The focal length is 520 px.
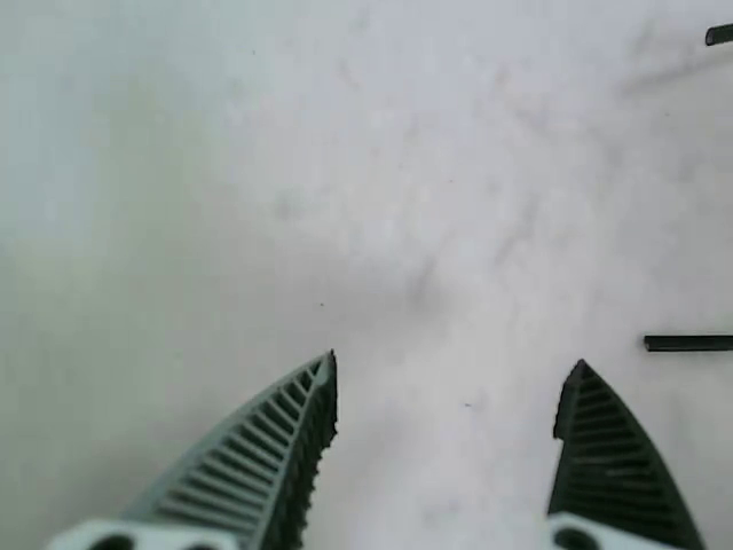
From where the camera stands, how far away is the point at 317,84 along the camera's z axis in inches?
6.36

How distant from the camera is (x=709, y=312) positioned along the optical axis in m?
0.15

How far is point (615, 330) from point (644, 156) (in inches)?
2.03

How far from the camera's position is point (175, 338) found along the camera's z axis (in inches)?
6.18

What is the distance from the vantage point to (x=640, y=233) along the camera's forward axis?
0.15 meters

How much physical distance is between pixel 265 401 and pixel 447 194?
0.08 metres

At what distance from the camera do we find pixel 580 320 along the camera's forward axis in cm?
15.1

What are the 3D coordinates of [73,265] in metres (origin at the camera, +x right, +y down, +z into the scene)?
(-0.086, -0.001, 0.161)

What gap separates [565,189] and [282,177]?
0.278 ft

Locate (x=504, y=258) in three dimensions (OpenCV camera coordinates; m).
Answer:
(0.044, -0.003, 0.154)

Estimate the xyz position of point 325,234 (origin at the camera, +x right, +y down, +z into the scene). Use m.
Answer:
(-0.009, -0.010, 0.157)

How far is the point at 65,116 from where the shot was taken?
0.544 feet

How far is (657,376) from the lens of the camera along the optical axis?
0.489 ft

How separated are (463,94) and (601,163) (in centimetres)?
4.6

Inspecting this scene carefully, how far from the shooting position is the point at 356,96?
0.526 ft

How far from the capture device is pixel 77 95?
16.6 cm

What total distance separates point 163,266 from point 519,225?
108 mm

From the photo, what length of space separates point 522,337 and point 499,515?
51 mm
